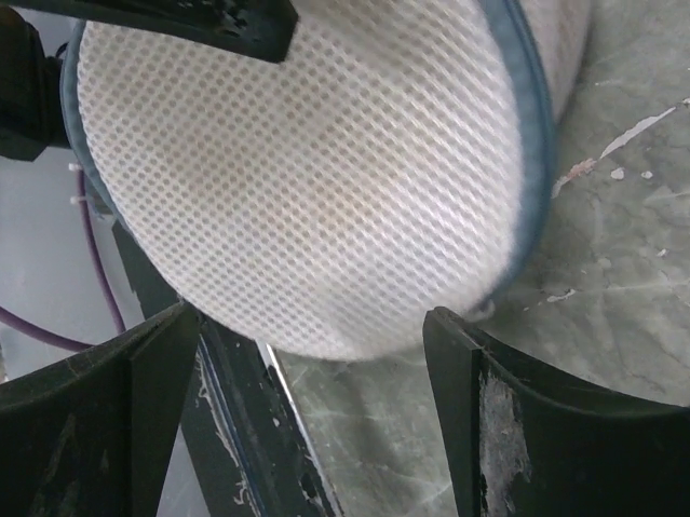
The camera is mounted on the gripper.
**Question:** Please verify whether the lens is less than 30 centimetres from pixel (x=29, y=368).
**Answer:** no

**Question:** Say the depth of pixel (x=138, y=174). In centimeters, please. Tell me briefly.
**Answer:** Estimated at 16.7 centimetres.

**Question:** How far from pixel (x=353, y=54) is pixel (x=29, y=368) (centimeters)? Tell me briefly.
**Answer:** 60.8 centimetres

